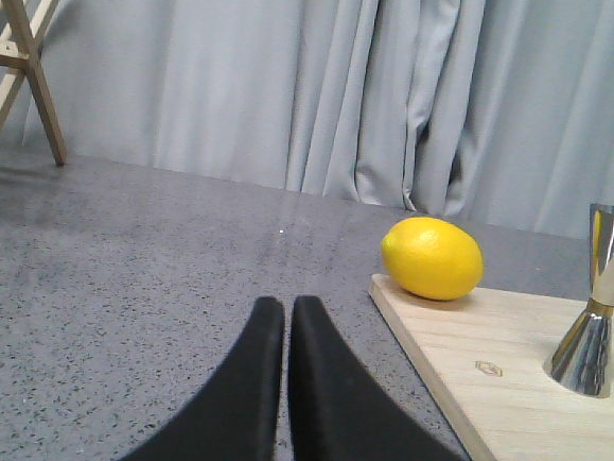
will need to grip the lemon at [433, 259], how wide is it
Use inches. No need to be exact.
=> 3
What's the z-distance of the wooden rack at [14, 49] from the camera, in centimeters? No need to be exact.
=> 50
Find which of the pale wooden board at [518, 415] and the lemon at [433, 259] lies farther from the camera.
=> lemon
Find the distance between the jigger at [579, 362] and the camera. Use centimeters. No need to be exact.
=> 34
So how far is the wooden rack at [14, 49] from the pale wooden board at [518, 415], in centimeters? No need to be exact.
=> 51
